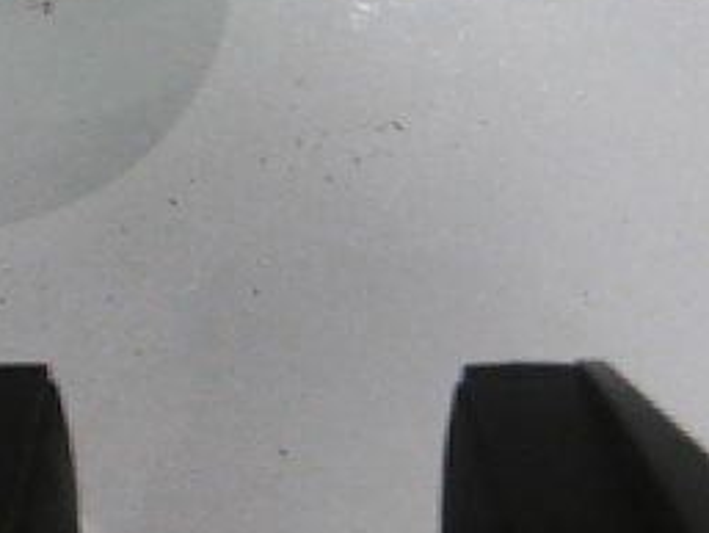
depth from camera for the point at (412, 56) 33.7 centimeters
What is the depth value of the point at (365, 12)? 33.7 centimeters
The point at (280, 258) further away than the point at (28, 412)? yes
